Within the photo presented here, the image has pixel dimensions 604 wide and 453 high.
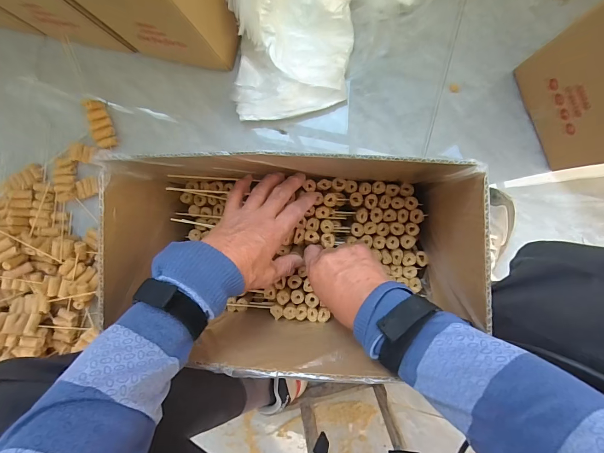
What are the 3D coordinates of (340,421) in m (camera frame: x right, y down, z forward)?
(0.077, 0.386, 0.658)

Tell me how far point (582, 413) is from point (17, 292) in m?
0.89

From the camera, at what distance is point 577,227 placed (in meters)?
0.59

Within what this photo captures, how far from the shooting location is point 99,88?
70.2 centimetres

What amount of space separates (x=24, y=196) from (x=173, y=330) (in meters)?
0.64

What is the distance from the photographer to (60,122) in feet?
2.31

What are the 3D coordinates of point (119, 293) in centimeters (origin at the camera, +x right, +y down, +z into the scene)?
(-19.9, 7.4, 36.5)

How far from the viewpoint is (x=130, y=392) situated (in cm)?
23.7

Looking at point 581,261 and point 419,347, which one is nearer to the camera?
point 419,347

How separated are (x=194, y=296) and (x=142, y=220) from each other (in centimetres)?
16.3

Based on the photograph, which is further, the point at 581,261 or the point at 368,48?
the point at 368,48

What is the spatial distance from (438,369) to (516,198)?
476 millimetres

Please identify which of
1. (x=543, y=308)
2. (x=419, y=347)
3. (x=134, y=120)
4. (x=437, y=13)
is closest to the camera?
(x=419, y=347)

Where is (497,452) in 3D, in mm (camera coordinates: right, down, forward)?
(127, 147, 216)

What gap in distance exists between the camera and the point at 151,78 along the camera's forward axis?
68.1cm

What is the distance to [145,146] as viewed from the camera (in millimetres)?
662

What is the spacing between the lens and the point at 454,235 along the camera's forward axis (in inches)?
14.47

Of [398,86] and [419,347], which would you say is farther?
[398,86]

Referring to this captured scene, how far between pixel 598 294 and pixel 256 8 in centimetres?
59.9

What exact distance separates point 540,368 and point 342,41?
22.62 inches

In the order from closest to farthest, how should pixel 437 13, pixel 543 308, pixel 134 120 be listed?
pixel 543 308 < pixel 437 13 < pixel 134 120

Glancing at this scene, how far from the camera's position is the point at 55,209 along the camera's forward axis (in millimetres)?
687

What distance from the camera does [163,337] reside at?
0.27m
